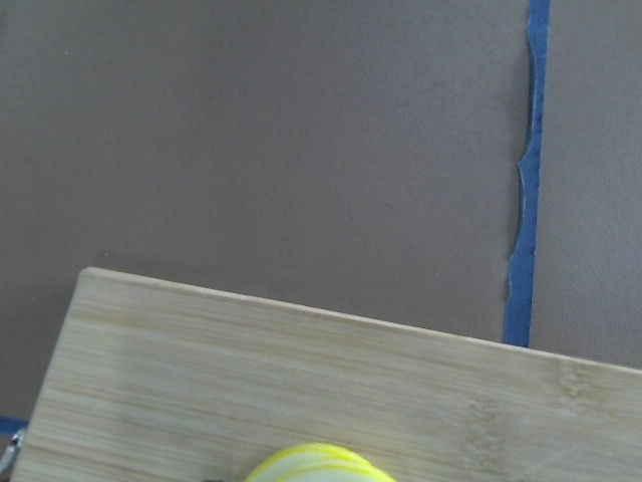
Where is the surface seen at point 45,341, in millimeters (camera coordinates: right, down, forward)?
(-113, 42, 190)

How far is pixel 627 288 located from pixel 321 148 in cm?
13.8

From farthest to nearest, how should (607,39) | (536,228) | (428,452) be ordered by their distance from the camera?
(607,39) > (536,228) > (428,452)

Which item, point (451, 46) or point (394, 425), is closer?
point (394, 425)

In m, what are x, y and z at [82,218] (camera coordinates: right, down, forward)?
(-0.105, -0.009, 0.204)

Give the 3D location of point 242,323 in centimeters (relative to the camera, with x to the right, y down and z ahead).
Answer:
(-2.9, 3.1, 17.1)

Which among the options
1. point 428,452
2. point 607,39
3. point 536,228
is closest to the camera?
point 428,452

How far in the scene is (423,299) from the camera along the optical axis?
0.614ft

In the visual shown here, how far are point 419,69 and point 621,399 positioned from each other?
156 mm

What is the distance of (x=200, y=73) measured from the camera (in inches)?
8.71

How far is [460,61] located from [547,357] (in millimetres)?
136

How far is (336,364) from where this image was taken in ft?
0.542

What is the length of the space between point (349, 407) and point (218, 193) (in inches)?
4.15

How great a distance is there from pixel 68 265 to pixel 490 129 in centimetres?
19.3

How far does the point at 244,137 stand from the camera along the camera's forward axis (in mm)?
211

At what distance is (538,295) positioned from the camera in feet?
0.607

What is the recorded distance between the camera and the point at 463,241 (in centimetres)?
19.3

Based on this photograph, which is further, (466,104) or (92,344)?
(466,104)

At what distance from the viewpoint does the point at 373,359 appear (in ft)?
0.541

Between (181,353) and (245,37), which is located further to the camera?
(245,37)

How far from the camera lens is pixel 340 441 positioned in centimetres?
15.9

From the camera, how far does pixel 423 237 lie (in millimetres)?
194

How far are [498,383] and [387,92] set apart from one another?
0.132 m
